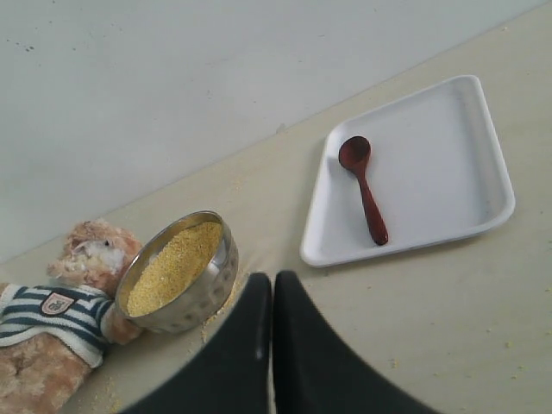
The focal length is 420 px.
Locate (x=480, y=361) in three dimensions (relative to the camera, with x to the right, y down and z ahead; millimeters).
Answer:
(129, 108, 268)

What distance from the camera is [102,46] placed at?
0.653m

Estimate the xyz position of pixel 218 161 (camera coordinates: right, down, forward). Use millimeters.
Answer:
(-100, -50, 772)

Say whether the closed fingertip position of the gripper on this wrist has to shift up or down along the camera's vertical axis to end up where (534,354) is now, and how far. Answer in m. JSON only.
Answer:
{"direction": "down", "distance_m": 0.066}

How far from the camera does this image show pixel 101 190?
85.0cm

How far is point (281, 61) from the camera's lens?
2.104ft

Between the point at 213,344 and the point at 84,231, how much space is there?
513mm

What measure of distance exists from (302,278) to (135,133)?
472 mm

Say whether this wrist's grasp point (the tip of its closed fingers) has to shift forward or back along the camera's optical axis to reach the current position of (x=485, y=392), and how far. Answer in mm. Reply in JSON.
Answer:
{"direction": "forward", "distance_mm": 134}

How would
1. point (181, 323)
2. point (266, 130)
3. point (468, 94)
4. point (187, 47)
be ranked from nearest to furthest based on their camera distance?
point (181, 323), point (468, 94), point (187, 47), point (266, 130)

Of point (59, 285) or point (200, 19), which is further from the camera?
point (200, 19)

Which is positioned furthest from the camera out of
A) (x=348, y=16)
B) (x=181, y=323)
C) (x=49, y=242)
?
(x=49, y=242)

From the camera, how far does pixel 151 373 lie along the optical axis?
42.9cm

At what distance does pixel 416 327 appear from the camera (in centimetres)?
31.0

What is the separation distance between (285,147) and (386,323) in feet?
1.249

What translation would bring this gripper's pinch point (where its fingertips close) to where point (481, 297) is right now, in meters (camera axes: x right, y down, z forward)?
(0.146, 0.044, 0.180)

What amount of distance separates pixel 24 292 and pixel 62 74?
1.227ft

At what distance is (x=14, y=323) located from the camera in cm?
44.4

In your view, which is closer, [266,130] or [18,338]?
[18,338]

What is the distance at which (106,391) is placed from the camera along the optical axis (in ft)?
1.464

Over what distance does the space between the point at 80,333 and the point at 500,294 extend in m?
0.399

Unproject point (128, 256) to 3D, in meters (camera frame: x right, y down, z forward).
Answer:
(-0.186, 0.087, 0.547)

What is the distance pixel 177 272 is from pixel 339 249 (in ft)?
0.607

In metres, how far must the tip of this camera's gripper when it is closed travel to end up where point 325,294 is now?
0.273

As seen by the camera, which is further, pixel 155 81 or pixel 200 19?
pixel 155 81

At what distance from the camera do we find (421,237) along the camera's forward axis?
1.209 feet

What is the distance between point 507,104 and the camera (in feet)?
1.463
